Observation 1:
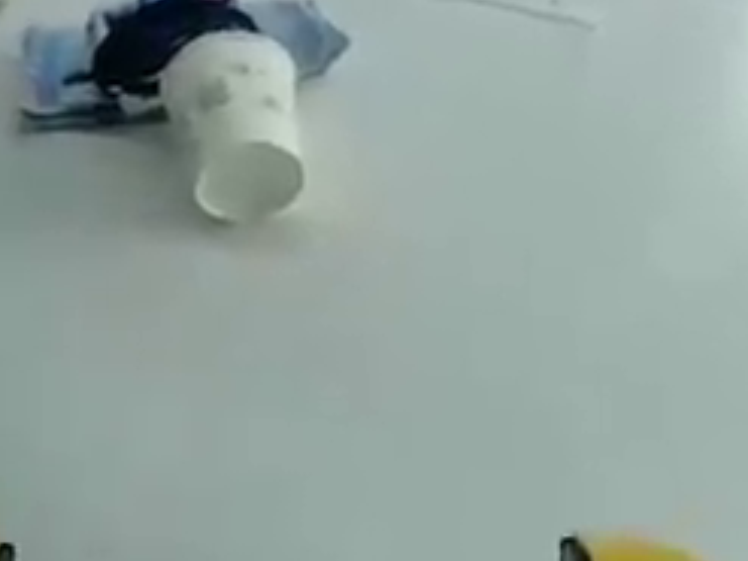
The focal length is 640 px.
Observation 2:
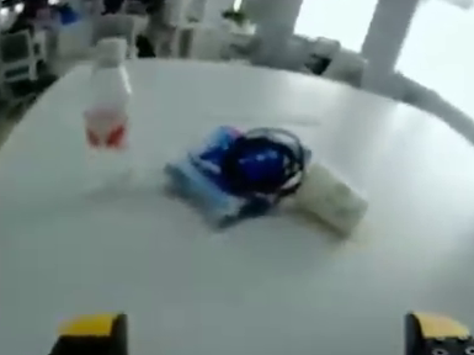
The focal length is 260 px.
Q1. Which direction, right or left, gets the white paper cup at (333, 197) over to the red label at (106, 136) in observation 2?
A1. Left

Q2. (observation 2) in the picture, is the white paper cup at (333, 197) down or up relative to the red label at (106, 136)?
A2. Down

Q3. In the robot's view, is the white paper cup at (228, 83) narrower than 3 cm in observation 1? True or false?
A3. False

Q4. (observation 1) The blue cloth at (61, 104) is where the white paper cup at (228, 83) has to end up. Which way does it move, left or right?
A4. Left

